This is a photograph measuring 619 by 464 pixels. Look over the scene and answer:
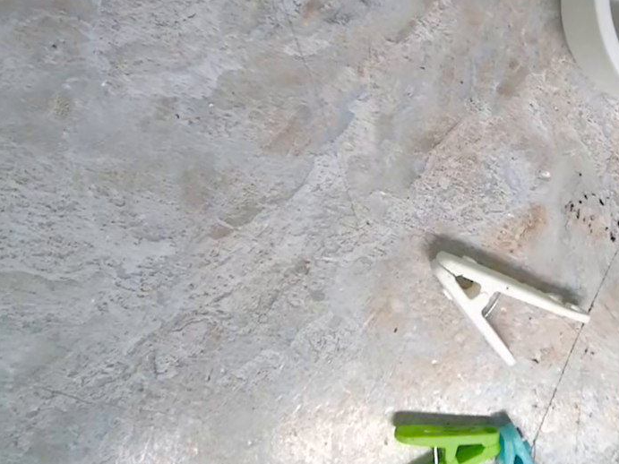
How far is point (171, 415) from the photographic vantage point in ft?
0.935

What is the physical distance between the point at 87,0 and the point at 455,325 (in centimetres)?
19.0

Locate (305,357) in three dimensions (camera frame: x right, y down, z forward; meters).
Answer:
(0.002, 0.050, 0.280)

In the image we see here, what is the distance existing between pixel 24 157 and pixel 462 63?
0.549 feet

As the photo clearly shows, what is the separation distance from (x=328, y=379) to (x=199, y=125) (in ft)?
0.371

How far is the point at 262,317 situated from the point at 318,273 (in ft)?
0.090

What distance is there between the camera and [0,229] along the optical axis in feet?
0.893

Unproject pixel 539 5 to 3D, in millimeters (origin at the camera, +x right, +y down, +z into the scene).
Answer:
(100, -94, 247)

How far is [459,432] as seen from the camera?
279 millimetres

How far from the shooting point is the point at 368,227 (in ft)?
0.881

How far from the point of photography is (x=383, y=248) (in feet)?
0.887

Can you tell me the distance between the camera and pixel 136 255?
0.894ft

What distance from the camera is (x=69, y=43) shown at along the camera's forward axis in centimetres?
25.8

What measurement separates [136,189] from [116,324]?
0.165 feet

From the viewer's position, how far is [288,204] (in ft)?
0.877

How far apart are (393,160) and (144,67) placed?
0.100m

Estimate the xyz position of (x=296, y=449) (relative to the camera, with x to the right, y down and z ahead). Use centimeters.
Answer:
(-0.1, 8.7, 28.8)

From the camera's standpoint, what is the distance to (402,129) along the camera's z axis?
0.853 feet
